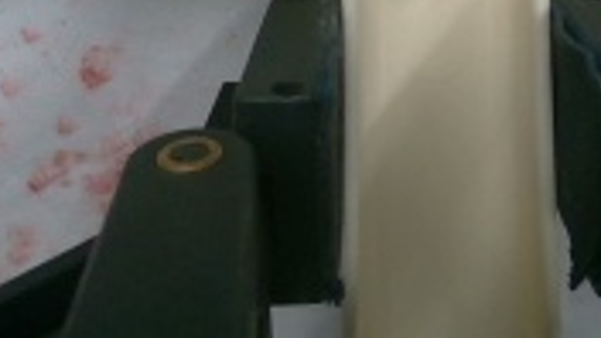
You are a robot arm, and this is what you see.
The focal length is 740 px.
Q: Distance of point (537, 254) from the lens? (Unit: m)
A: 0.098
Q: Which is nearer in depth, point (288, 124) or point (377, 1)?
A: point (288, 124)
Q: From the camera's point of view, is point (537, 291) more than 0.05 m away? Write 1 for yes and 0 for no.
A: 1
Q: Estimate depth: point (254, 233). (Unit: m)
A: 0.066
